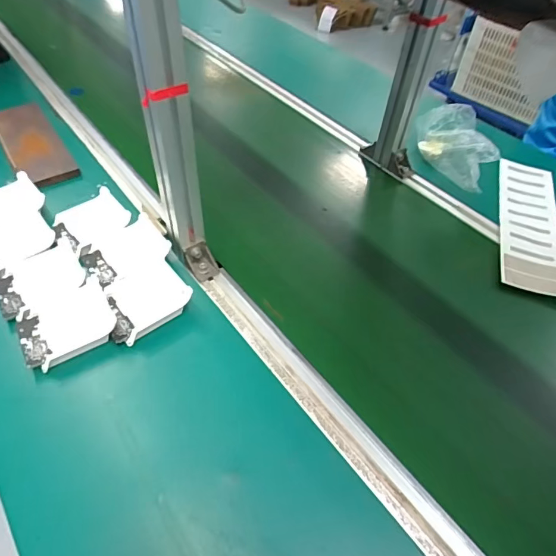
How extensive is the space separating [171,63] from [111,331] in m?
0.317

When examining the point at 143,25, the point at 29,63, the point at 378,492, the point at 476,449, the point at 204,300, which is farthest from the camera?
the point at 29,63

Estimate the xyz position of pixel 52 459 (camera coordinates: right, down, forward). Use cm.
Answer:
(-24.0, 19.3, 44.3)

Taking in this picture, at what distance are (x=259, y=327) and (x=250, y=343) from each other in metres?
0.028

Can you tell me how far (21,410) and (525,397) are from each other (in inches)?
23.64

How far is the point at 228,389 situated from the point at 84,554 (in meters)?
0.205

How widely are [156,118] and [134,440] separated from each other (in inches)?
14.11

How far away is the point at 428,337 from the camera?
552 millimetres

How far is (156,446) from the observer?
45.9cm

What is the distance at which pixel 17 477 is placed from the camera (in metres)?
0.427

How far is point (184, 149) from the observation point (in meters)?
0.503

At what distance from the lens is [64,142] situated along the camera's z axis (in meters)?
0.824

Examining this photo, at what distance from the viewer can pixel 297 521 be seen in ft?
1.356

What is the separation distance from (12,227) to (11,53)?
0.731 meters

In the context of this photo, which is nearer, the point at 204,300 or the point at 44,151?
the point at 204,300

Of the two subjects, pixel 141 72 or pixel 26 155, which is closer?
pixel 141 72

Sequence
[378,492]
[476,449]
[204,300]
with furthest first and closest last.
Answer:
[204,300], [476,449], [378,492]

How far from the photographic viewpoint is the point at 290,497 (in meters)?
0.427

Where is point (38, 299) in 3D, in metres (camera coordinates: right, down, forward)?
(-0.315, 0.028, 0.549)

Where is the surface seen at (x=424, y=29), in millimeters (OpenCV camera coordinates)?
(231, -392, 658)

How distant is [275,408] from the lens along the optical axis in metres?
0.488

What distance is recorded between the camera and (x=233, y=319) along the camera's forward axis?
0.574 metres

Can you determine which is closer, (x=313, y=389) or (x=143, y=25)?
(x=143, y=25)
